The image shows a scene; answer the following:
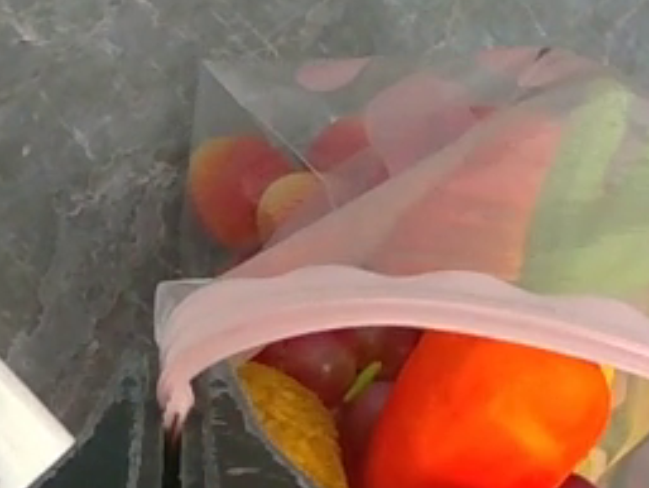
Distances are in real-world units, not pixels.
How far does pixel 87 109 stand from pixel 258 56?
7.1 centimetres

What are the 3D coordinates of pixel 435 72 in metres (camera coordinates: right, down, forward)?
(0.042, -0.067, 0.434)

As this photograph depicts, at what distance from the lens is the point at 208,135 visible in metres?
0.388

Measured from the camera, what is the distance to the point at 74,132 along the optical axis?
1.191 ft

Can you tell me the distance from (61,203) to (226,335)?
0.784ft

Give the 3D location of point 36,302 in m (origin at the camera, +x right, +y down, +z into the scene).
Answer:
(-0.095, 0.019, 0.351)

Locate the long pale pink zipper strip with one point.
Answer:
[511, 304]

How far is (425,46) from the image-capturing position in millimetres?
442

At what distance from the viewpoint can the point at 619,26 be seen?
1.635 feet

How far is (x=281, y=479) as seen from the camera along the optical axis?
0.318 feet

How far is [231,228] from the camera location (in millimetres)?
379

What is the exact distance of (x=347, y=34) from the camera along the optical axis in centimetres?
42.4

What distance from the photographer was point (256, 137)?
384 millimetres

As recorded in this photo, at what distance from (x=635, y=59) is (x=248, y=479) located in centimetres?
44.1
